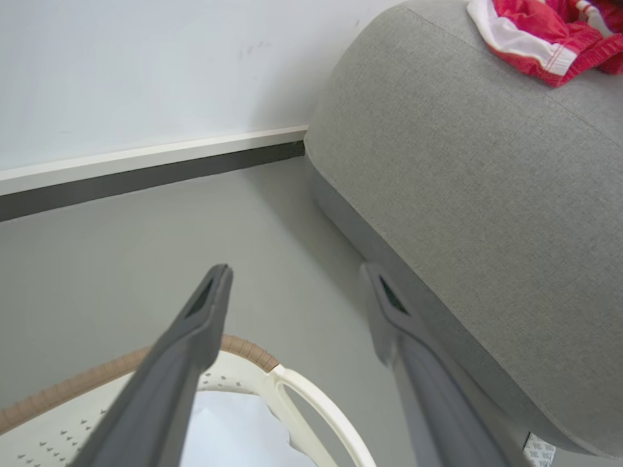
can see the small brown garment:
0
